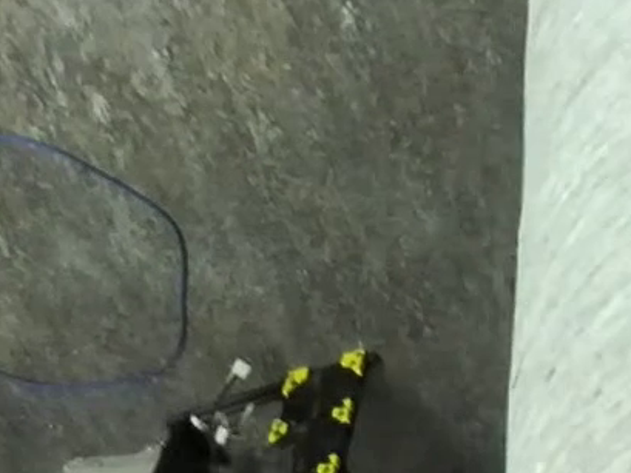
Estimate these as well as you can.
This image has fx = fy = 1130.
Q1. I'd like the distance from the camera to the surface at (508, 164). Report lengths in m.
A1. 1.48 metres

Q2. what is the distance from camera to the surface at (47, 405) minus the distance to the surface at (312, 207)
Report lengths in m.
A2. 0.27 metres

Q3. Distance, the surface at (19, 341) to the surface at (47, 405) (m)?
A3. 0.13 metres

Q4. So how far away from us is the surface at (278, 164) in this picture (m)?
A4. 1.55 metres

